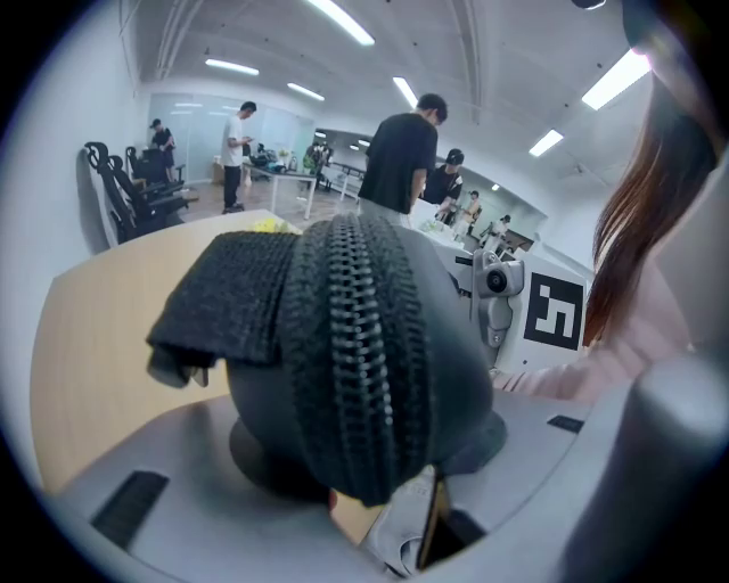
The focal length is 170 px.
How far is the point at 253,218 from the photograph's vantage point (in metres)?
0.659

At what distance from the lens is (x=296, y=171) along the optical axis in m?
2.206

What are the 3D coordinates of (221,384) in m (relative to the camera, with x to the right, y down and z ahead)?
(-0.230, 0.152, 0.206)

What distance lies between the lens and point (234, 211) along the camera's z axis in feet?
6.847

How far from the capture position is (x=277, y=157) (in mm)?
1972

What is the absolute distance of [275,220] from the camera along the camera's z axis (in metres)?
0.498

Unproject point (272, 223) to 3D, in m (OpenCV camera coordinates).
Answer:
(-0.297, -0.209, 0.489)

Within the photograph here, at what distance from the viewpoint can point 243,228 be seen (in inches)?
22.30

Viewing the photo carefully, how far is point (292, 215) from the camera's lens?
2667 millimetres

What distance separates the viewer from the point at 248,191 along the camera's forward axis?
10.067ft

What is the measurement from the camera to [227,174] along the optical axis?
1.701 metres
